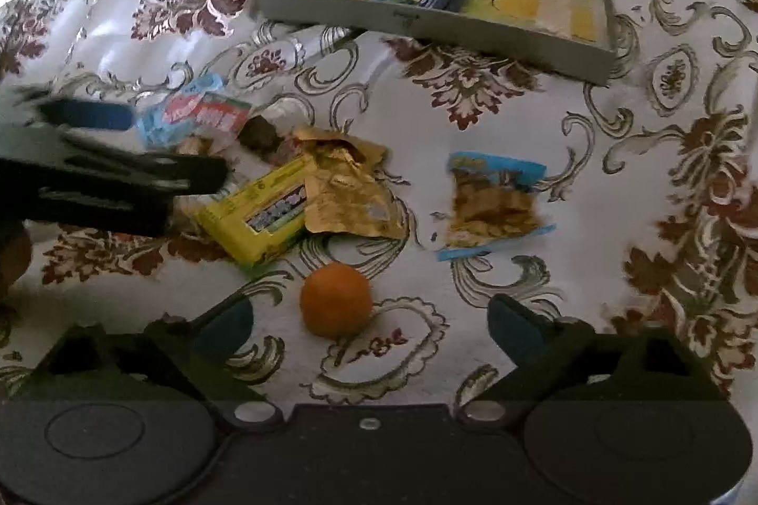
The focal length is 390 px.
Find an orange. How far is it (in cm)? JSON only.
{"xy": [336, 299], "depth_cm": 18.1}
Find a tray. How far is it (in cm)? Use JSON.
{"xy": [435, 21], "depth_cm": 30.2}
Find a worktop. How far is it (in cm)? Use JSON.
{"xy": [629, 168], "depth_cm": 23.2}
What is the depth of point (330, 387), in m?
0.152
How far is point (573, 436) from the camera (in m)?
0.046
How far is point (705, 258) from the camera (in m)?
0.131
